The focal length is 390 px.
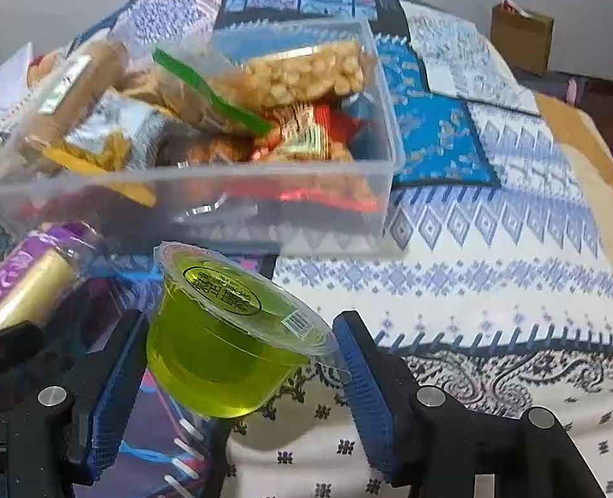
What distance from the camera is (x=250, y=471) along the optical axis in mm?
143

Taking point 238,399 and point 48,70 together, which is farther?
point 48,70

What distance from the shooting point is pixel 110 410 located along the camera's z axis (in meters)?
0.075

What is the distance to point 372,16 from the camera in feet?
1.340

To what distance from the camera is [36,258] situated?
0.152 metres

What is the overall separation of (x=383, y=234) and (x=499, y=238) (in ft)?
0.229

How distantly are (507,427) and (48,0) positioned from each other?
166.2 centimetres

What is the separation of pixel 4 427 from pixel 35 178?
8.23 inches

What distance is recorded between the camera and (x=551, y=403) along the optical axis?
0.454ft

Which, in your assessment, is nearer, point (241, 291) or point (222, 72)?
point (241, 291)

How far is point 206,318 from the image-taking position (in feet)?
0.316

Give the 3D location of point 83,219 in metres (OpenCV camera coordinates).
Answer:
(-0.130, -0.016, 0.205)

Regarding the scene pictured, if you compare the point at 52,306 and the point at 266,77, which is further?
the point at 266,77

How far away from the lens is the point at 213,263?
0.115m

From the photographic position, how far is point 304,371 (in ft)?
0.558

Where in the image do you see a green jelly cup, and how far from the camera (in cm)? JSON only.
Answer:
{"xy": [231, 344], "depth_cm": 9.4}

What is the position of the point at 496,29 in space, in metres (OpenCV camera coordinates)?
(0.612, -0.640, 0.974)

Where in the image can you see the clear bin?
[378,158]
